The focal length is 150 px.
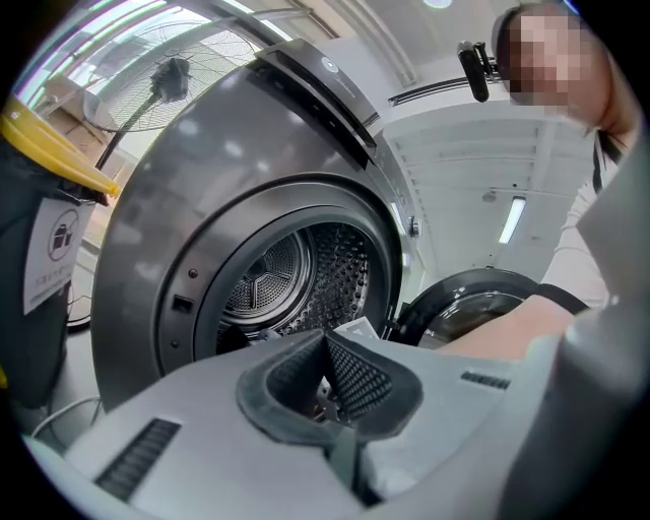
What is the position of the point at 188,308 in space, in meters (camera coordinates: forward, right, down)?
(0.102, -0.114, 0.044)

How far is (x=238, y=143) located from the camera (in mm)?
103

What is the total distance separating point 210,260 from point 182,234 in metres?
0.031

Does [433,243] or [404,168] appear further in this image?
[433,243]

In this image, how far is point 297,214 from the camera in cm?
16.2

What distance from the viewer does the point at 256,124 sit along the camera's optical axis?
0.106 m

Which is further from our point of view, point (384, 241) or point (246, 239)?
point (384, 241)

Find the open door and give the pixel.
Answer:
(477,306)

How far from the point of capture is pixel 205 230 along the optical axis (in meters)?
0.104

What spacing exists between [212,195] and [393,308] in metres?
0.444

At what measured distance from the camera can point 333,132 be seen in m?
0.158

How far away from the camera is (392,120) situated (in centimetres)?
125.8

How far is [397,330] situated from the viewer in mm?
362

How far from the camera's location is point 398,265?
1.192 feet

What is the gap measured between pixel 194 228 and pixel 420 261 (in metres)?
5.186

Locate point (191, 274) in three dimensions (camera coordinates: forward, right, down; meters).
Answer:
(0.102, -0.106, 0.015)

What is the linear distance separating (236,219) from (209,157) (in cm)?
5.6

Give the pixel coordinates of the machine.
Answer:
(152,255)
